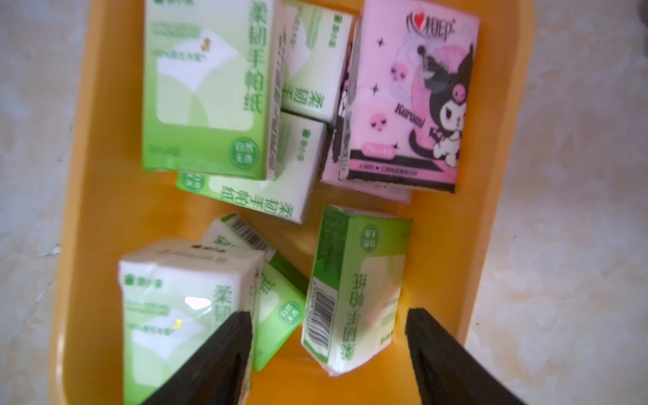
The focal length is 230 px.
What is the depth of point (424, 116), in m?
0.10
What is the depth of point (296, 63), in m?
0.12
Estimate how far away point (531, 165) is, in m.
0.16
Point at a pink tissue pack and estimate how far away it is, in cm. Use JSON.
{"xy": [412, 56], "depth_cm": 9.7}
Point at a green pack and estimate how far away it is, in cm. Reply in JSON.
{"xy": [356, 279], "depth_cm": 11.3}
